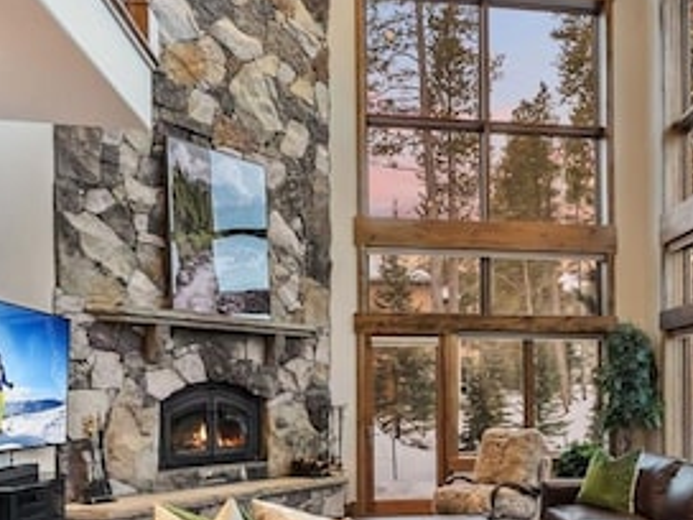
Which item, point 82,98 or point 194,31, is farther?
point 194,31

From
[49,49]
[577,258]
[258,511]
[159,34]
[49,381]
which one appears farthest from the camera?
[577,258]

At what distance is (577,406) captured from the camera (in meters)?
8.79

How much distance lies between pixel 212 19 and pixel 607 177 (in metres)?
4.28

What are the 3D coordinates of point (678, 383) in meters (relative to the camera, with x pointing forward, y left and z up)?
(8.30, -3.34, -1.24)

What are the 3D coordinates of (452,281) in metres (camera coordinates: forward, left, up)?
(8.82, -1.10, -0.23)

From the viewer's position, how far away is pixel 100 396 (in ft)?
22.2

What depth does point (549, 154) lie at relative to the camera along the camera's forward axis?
9113 millimetres

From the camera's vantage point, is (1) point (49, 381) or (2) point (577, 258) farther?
(2) point (577, 258)

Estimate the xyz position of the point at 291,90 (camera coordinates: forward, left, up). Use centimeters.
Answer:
(840, 47, 158)

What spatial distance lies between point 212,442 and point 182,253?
1.64 m

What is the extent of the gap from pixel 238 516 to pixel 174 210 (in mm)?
4366

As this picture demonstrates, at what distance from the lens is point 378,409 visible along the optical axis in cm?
863

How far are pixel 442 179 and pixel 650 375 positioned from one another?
2.93 m

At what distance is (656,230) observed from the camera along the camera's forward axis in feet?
28.6

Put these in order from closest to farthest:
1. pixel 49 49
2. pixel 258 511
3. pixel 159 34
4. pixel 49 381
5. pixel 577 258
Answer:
pixel 258 511 → pixel 49 49 → pixel 49 381 → pixel 159 34 → pixel 577 258

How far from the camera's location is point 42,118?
5179 millimetres

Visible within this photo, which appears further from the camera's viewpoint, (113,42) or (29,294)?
(29,294)

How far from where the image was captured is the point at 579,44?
9286 mm

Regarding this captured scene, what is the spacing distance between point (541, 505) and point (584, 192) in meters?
3.99

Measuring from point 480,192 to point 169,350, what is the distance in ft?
11.6

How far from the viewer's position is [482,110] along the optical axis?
9.03 m

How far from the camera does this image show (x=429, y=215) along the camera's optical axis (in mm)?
8867
